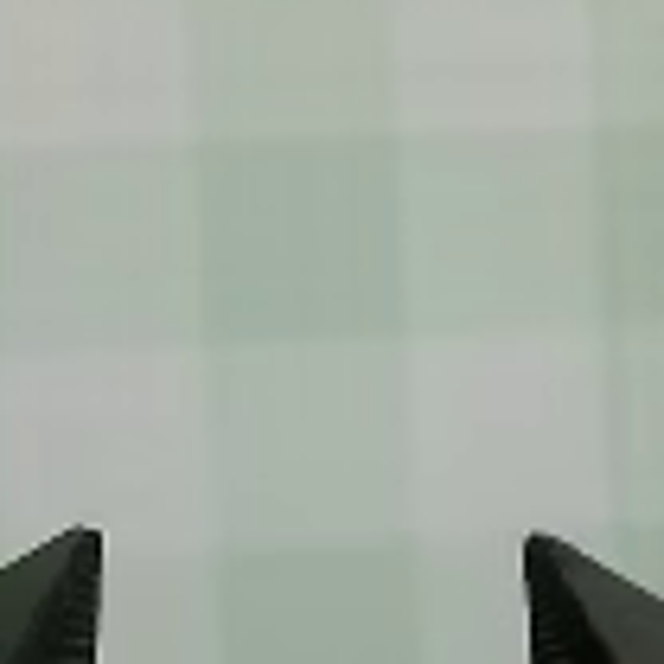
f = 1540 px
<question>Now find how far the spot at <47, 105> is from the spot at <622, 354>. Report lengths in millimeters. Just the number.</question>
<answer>121</answer>
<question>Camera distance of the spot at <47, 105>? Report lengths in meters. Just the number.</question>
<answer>0.288</answer>
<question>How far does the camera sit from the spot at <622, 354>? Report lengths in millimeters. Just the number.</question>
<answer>302</answer>
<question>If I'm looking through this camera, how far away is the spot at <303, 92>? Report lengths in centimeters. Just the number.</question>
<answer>29.4</answer>
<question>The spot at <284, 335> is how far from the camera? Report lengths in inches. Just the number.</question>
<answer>11.6</answer>
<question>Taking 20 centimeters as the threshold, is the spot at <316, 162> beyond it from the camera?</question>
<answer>yes</answer>
